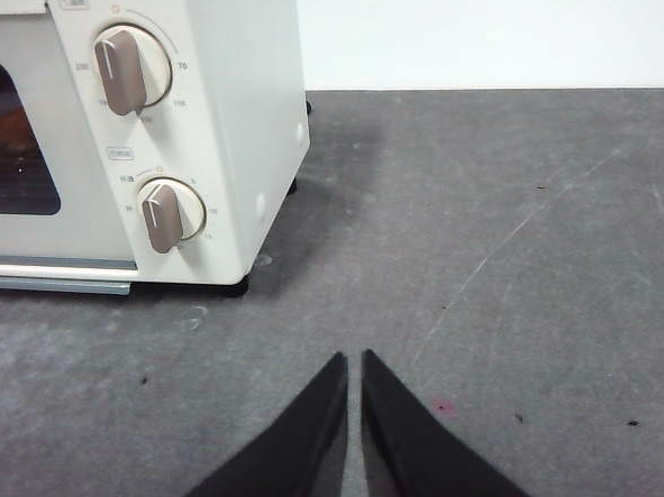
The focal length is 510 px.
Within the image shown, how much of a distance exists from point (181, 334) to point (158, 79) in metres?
0.151

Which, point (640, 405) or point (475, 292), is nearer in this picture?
point (640, 405)

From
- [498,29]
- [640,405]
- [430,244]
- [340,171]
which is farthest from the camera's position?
[498,29]

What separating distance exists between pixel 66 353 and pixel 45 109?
138mm

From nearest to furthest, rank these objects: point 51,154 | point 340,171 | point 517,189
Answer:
point 51,154, point 517,189, point 340,171

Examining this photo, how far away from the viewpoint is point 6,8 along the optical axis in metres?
0.227

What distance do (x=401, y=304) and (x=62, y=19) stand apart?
23.3 centimetres

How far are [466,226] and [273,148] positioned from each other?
0.163 m

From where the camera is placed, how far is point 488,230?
0.390 meters

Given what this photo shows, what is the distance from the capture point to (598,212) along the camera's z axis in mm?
402

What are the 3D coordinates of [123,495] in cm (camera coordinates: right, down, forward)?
(-9.1, 10.8, 22.6)

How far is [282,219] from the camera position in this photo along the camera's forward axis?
0.419 meters

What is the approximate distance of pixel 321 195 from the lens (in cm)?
45.3

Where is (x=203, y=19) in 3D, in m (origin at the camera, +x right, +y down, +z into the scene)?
(-0.057, -0.103, 0.230)

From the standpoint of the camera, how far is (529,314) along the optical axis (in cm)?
30.8

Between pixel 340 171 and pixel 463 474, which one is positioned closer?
pixel 463 474

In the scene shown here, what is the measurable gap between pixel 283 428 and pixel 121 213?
23.3 cm

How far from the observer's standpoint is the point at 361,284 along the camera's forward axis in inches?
13.49

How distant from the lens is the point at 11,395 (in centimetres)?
27.8

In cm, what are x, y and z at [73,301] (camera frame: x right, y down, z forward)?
(-17.0, 3.5, 34.3)

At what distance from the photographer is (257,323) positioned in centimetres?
31.6

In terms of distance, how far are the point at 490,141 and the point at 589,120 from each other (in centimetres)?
13.2
